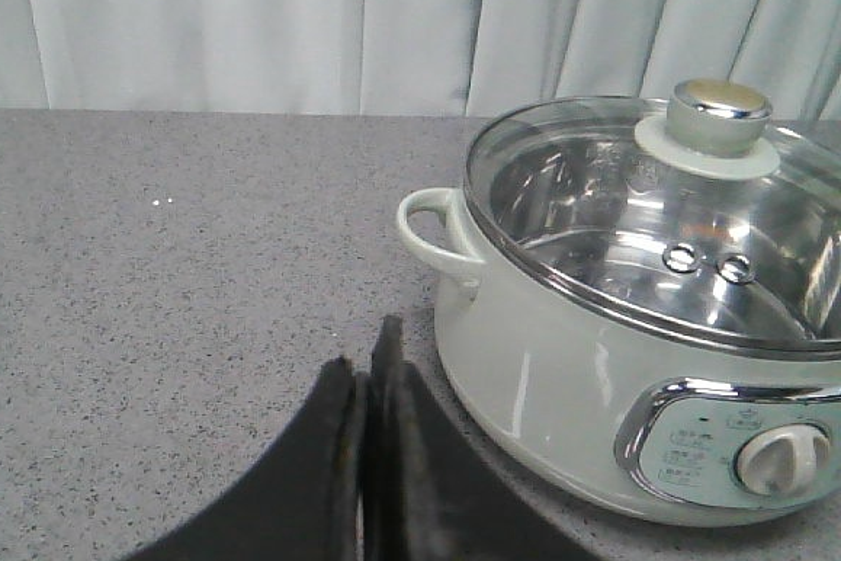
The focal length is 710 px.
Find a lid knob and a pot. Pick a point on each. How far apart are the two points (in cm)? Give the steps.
Lid knob: pixel (716, 116), depth ≈ 33.5 cm
Pot: pixel (623, 378), depth ≈ 30.7 cm
Difference in the image plane ≈ 12.9 cm
Depth difference = 33.5 − 30.7 = 2.8 cm
Straight-line distance = √(difference in the image plane² + depth difference²) = √(12.9² + 2.8²) = 13.2 cm
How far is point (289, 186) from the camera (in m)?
0.637
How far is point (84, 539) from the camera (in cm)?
35.1
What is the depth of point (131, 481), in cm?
38.0
